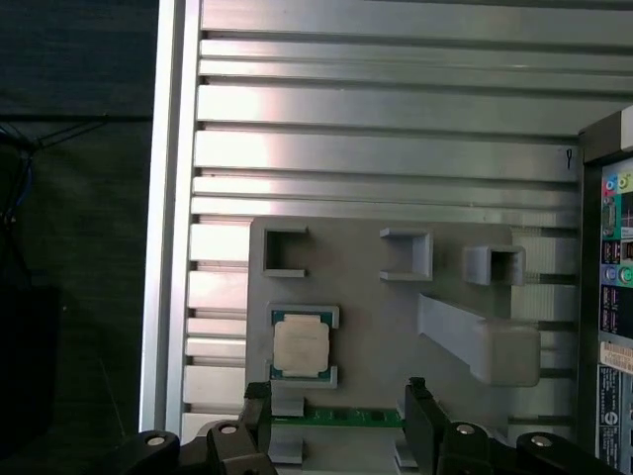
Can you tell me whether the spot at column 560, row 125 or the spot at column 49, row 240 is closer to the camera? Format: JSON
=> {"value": "spot at column 560, row 125"}
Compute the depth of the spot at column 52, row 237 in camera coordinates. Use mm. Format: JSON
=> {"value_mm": 1199}
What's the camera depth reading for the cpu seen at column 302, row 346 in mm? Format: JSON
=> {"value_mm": 307}
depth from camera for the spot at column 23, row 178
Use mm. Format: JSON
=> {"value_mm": 1148}
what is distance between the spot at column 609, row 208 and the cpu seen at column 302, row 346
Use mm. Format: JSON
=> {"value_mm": 262}
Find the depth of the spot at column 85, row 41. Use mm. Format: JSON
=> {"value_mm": 1241}
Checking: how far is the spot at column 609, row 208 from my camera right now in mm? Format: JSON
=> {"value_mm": 301}
